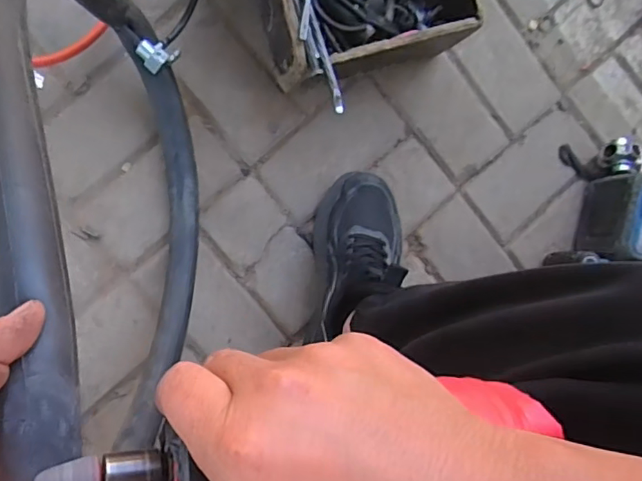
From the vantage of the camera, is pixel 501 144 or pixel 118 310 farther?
pixel 501 144

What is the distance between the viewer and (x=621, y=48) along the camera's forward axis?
0.81 m

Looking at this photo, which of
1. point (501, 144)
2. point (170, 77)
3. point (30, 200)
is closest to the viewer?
point (30, 200)

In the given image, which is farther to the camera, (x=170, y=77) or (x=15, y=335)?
(x=170, y=77)

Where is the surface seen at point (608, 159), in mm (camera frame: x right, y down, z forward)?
(360, -101, 761)

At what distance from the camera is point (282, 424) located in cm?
15.7

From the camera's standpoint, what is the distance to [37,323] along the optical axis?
18.2 cm

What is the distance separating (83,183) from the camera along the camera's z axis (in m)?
0.60

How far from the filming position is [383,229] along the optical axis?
651mm

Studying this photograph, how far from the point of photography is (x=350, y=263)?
23.82 inches

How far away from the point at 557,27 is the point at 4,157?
75.3 centimetres

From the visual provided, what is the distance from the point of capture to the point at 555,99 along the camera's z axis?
2.536 ft

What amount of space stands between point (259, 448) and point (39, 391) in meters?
0.09

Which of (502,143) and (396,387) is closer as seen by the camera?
(396,387)

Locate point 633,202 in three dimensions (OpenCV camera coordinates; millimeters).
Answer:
(363, -43, 706)

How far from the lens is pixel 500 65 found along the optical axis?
74.7 centimetres

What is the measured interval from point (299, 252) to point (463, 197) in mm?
232

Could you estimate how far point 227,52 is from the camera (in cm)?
66.3

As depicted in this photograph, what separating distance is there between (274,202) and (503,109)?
0.32 meters

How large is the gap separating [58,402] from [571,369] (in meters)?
0.24

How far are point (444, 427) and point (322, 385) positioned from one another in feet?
0.13

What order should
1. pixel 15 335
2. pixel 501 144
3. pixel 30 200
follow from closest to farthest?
pixel 15 335
pixel 30 200
pixel 501 144

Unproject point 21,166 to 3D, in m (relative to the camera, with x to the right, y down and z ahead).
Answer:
(-0.129, -0.032, 0.218)
